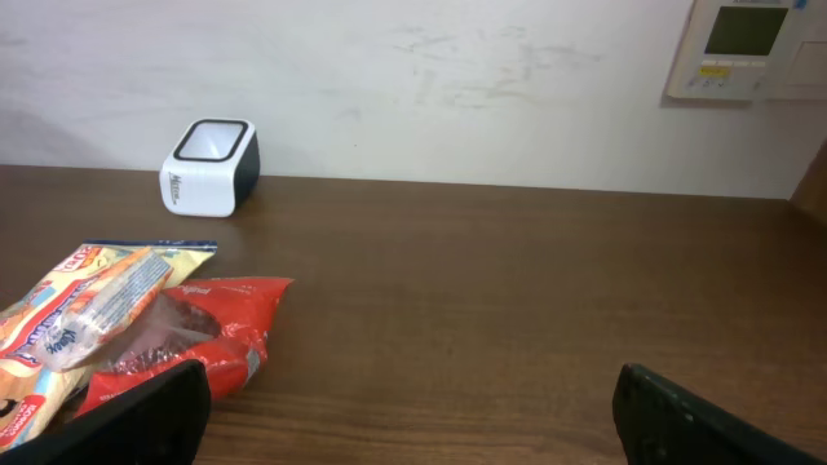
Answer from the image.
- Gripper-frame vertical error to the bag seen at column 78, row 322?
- Down by 11.0 cm
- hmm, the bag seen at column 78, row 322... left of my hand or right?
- Left
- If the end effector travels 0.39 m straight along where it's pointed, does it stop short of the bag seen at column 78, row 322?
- No
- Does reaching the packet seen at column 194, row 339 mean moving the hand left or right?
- Left
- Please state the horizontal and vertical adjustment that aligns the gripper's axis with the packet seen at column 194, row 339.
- Left by 14.3 cm, down by 10.8 cm
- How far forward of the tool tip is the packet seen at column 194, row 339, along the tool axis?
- 14.7 cm
